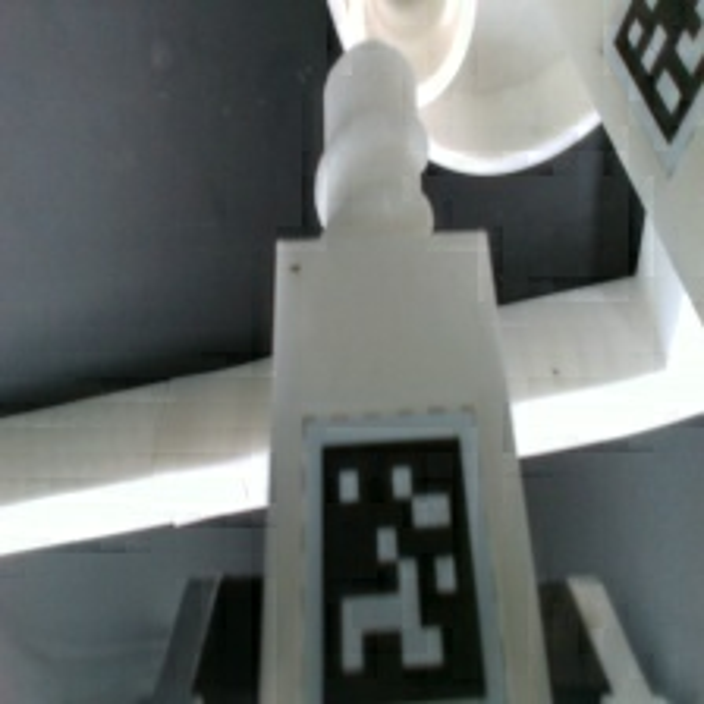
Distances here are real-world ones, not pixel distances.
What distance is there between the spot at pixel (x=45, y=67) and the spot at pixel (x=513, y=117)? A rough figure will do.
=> 15 centimetres
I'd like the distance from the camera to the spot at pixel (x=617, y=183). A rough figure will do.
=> 19 centimetres
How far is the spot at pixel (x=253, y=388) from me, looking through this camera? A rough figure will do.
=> 22 centimetres
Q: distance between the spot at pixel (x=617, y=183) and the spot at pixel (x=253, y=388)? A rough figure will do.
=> 15 centimetres
